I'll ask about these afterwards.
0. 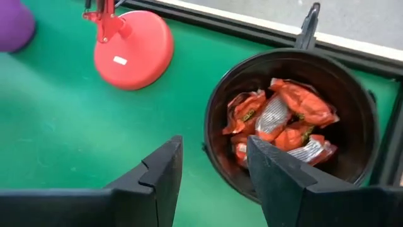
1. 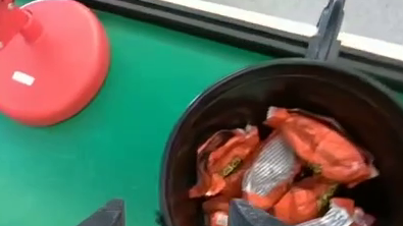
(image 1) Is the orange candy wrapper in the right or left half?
Right
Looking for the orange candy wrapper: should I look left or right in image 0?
Right
